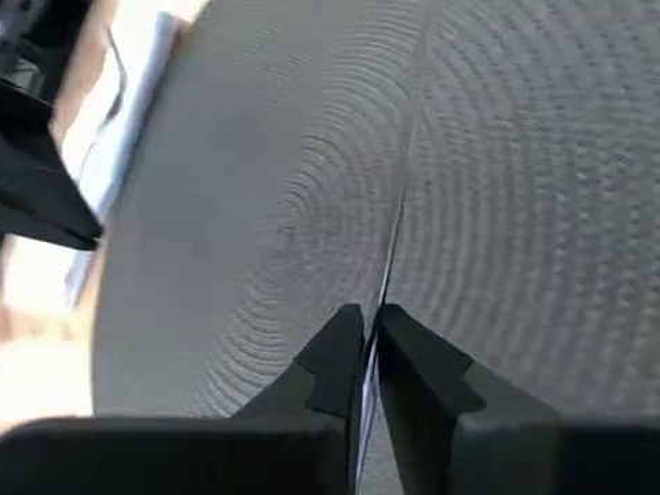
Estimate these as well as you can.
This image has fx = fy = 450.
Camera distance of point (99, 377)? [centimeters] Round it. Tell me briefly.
The depth of point (99, 377) is 28 cm.
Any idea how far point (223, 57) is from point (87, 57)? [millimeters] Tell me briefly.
Going straight from point (223, 57) to point (87, 57) covers 272 mm.
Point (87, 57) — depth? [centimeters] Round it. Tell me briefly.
Point (87, 57) appears at a camera distance of 45 cm.
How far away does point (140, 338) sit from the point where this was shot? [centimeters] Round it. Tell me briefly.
Point (140, 338) is at a depth of 26 cm.
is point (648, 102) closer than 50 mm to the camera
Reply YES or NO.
NO
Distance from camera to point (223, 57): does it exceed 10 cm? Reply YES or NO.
YES
